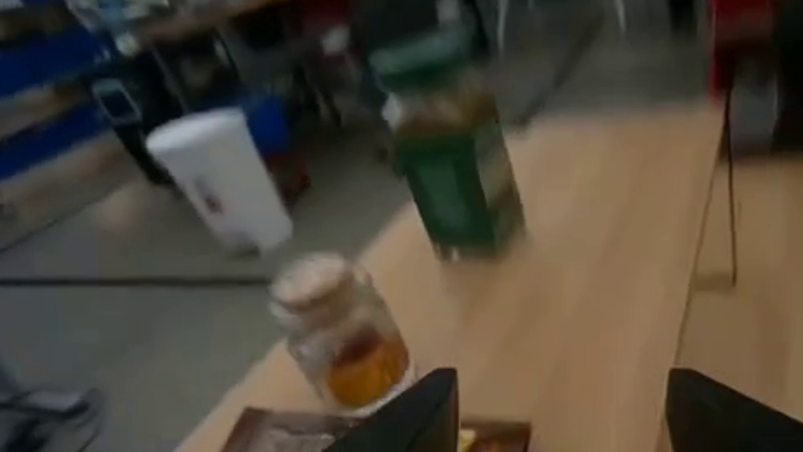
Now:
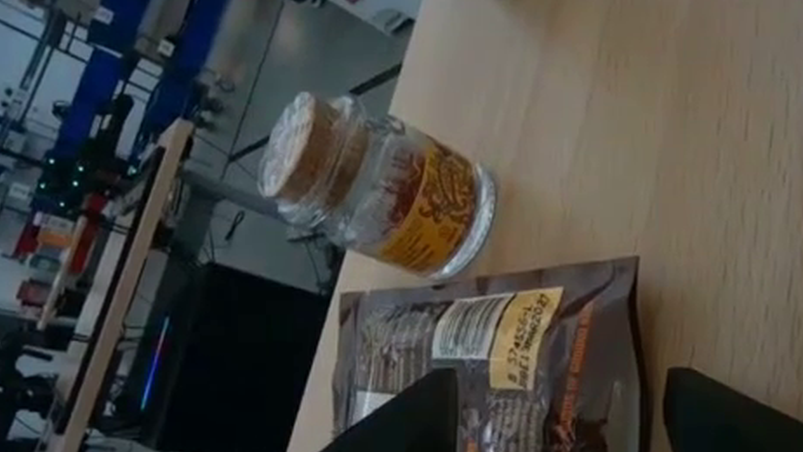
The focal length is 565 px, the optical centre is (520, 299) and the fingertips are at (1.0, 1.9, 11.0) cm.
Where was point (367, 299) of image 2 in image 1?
[273, 417]
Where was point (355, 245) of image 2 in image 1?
[302, 363]
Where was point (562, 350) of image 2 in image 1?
out of view
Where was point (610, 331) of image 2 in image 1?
out of view
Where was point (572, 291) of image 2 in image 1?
[485, 439]
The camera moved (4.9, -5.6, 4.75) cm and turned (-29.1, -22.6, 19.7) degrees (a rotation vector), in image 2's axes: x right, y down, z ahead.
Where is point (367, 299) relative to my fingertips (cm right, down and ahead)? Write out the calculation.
Same point in image 1: (273, 417)
Lens distortion: small
With the camera's turn undone = (273, 417) rotated by (29.1, 22.6, -19.7) degrees = (511, 162)
Shift in x = 511 - 367 = 144 px
Pixels from centre = 511 - 520 = -9 px
Depth = (focal length * move right - pixels from centre * move ahead) / shift = (565 * 4.9 - (-9) * 4.75) / 144 = (2768.5 - (-42.75)) / 144 = 2811.25 / 144 = 19.5 cm
Right of the camera = (x - centre x) * depth / focal length = (367 - 520) * 19.5 / 565 = -5.3 cm
Down from the camera = (y - centre y) * depth / focal length = (299 - 299) * 19.5 / 565 = 0.0 cm
Offset = (right, down, depth) - fingertips = (-5.3, 0.0, 19.5) - (1.0, 1.9, 11.0) = (-6.3, -1.9, 8.5) cm
If I closed now, would that point be between the fingertips? no
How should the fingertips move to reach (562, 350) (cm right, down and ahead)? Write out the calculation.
Same point in image 1: out of view, so can't triangulate
Estimated depth ≈ 12.0 cm
Right of the camera = (x - centre x) * depth / focal length = (562 - 520) * 12.0 / 565 = 0.9 cm
Down from the camera = (y - centre y) * depth / focal length = (350 - 299) * 12.0 / 565 = 1.1 cm
Offset = (right, down, depth) - fingertips = (0.9, 1.1, 12.0) - (1.0, 1.9, 11.0) = (-0.1, -0.8, 1.0) cm
If I closed now, would that point be between the fingertips? maybe
